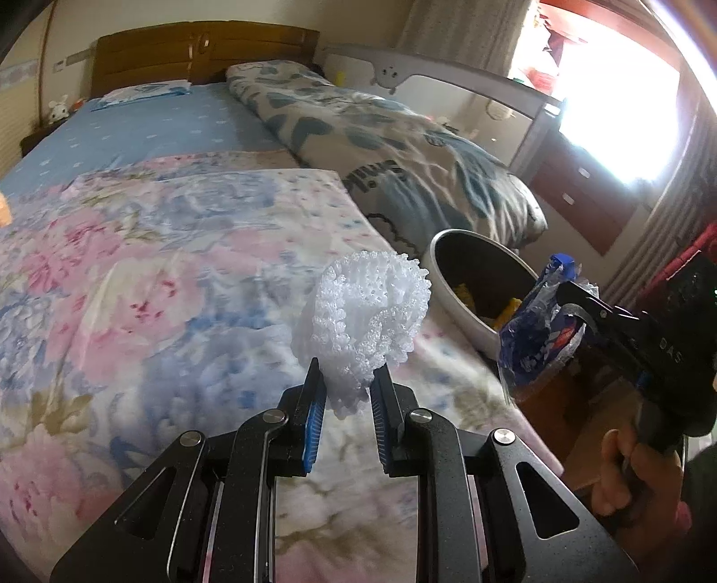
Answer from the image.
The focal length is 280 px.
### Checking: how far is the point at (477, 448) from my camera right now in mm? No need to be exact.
64mm from the camera.

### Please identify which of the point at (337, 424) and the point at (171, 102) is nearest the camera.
The point at (337, 424) sits closer.

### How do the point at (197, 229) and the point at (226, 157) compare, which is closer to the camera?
The point at (197, 229) is the nearer one.

